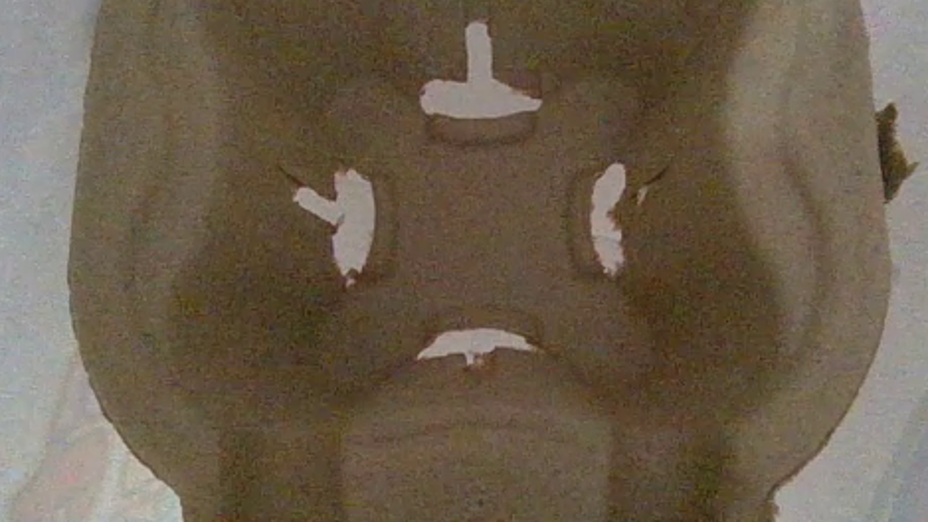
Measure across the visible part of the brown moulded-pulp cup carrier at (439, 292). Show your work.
Actual span ≈ 9.6 cm
Edges: (72, 292), (887, 292)
Span in pixels = 887 − 72 = 815 px
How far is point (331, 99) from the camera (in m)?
0.13
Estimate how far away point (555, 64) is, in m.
0.13
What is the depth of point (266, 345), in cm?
11.2
